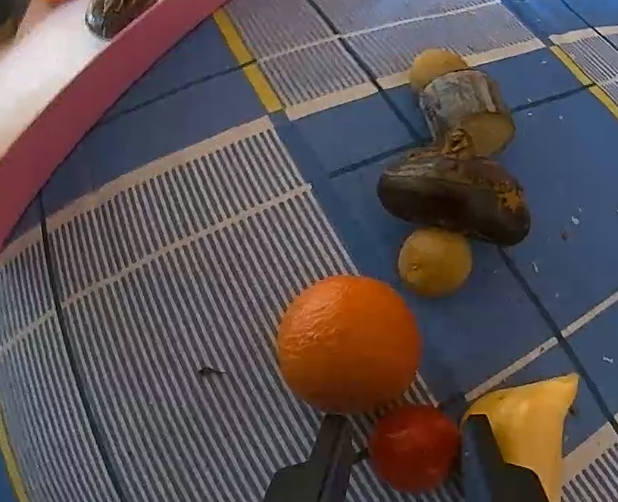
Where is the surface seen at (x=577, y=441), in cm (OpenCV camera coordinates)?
(8.8, 6.3, 12.7)

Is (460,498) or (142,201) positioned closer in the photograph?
(460,498)

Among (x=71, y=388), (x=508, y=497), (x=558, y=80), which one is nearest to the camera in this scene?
(x=508, y=497)

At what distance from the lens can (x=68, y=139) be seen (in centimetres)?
18.4

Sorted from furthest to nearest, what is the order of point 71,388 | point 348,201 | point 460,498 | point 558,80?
point 558,80
point 348,201
point 71,388
point 460,498

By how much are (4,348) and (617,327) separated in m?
0.238

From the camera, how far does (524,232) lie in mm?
136

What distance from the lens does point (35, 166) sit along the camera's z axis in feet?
0.567

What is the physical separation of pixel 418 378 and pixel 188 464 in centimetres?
7.9

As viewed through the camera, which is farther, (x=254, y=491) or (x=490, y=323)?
(x=490, y=323)

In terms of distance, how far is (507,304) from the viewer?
15.2 centimetres

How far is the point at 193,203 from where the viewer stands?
6.86 inches

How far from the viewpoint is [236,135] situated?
189 millimetres

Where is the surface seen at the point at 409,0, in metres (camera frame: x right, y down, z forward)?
(0.050, -0.144, 0.234)

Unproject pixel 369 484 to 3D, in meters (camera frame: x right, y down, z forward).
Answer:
(0.016, 0.070, 0.127)

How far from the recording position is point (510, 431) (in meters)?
0.109

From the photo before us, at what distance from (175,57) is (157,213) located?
94 mm

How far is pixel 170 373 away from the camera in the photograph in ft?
0.475

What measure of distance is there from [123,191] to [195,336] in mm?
71

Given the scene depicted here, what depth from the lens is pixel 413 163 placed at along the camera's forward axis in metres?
0.145

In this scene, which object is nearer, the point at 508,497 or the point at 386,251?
the point at 508,497

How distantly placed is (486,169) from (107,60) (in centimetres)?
16.4

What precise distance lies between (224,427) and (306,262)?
6.2cm
